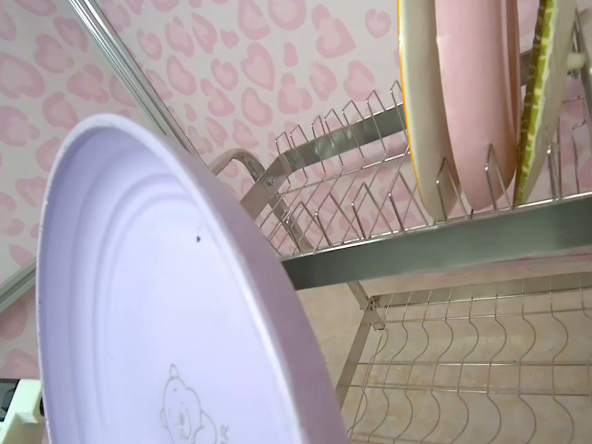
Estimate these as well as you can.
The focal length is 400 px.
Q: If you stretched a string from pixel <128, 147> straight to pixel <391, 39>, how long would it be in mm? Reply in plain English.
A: Approximately 567 mm.
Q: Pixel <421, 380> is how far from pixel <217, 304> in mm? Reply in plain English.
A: It's about 532 mm.
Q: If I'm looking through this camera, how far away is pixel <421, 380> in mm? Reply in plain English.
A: Roughly 567 mm from the viewpoint.
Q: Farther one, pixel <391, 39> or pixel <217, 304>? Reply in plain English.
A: I think pixel <391, 39>.
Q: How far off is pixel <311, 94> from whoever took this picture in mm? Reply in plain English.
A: Estimated at 740 mm.
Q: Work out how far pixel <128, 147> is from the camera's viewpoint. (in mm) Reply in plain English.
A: Maybe 135 mm.
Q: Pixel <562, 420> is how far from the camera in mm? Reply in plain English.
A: Roughly 414 mm.
